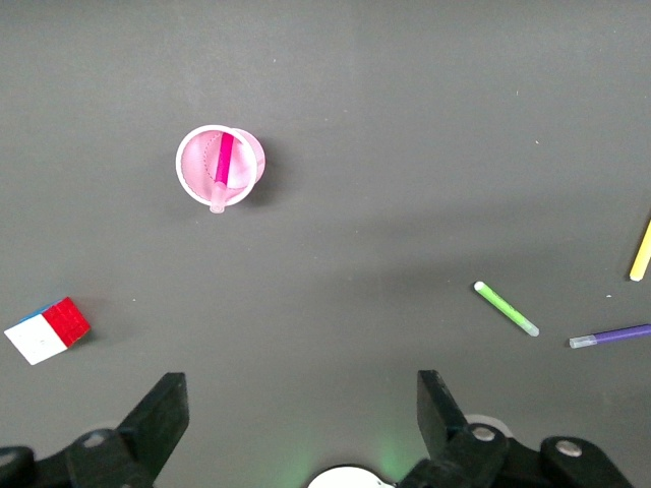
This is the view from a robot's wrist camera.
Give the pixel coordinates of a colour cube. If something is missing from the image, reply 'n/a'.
column 47, row 329
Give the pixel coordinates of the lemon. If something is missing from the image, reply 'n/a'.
n/a
